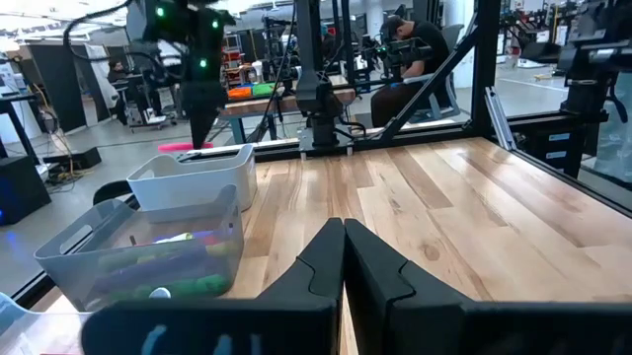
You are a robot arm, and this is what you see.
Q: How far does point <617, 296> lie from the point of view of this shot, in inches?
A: 11.2
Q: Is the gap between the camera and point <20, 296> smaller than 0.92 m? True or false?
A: True
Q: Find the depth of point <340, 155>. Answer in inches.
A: 29.0
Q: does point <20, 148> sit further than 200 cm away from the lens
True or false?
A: True
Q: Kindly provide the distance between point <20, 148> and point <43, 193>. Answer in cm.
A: 102.8
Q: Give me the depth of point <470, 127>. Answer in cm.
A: 73.2
